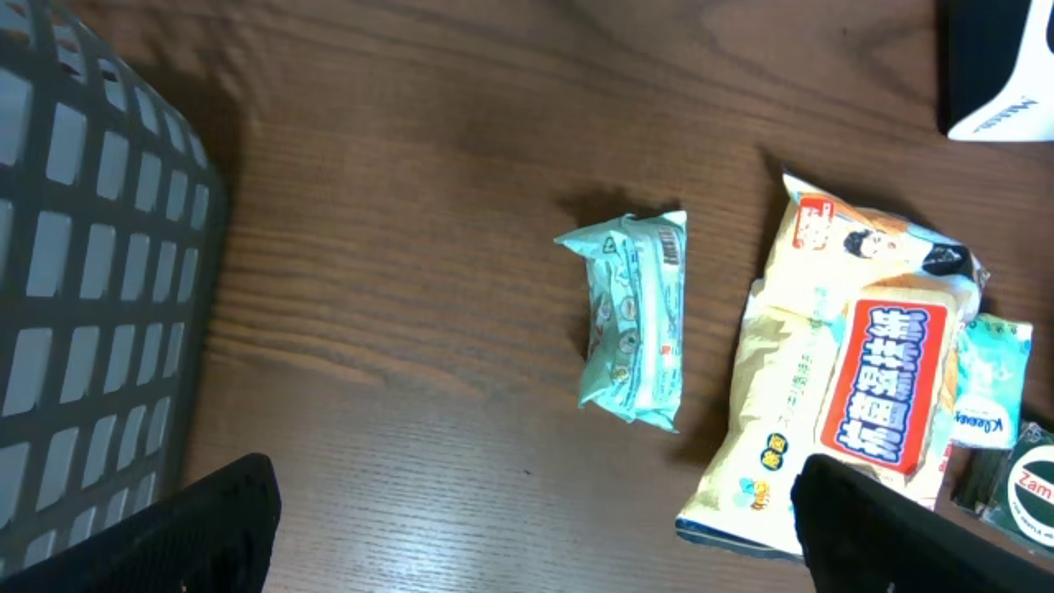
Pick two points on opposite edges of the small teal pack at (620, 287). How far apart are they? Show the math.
Actual span ≈ 10.6 cm
Edges: (620, 218), (620, 415)
Span in pixels = 415 - 218 = 197 px
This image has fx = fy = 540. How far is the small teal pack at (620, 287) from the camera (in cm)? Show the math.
Distance from the camera = focal length · actual span / span in pixels = 540 · 10.6 / 197 = 29.1 cm
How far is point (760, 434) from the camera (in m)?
0.28
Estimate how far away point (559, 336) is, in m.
0.32
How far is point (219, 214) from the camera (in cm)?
30.0
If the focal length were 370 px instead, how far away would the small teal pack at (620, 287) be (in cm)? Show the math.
Distance from the camera = focal length · actual span / span in pixels = 370 · 10.6 / 197 = 19.9 cm
